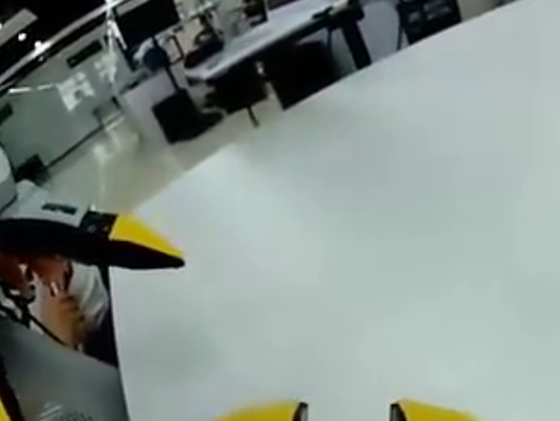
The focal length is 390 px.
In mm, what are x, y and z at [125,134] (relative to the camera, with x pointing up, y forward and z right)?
(991, 4905, -2097)

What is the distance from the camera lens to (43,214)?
0.216 metres

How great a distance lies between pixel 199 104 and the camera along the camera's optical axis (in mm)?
3515

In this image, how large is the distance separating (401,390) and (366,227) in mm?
131

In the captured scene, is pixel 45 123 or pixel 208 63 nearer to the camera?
pixel 208 63

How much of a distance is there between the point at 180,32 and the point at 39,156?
2.616 meters

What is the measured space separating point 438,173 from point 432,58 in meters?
0.330

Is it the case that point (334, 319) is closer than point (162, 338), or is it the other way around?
point (334, 319)

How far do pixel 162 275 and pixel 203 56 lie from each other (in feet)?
1.870

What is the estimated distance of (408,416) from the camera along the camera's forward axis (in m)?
0.089

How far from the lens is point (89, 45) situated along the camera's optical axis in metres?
4.328

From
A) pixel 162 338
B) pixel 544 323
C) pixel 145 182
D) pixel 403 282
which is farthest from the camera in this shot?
pixel 145 182

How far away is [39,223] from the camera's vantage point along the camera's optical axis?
0.212 m

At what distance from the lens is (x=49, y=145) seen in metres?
4.500

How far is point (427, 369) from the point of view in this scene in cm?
16.3

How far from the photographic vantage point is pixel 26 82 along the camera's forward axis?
165.22 inches

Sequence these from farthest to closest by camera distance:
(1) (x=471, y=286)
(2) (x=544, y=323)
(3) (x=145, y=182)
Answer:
(3) (x=145, y=182) > (1) (x=471, y=286) > (2) (x=544, y=323)

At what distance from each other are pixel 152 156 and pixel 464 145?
353.6 cm

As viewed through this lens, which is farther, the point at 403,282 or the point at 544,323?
the point at 403,282

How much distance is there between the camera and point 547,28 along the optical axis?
46.6 cm

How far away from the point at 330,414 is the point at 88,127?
5.230 meters

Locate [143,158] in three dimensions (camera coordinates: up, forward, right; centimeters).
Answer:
(49.2, 363.7, -133.6)

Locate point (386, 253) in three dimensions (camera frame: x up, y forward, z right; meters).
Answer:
(-0.027, 0.240, 0.067)
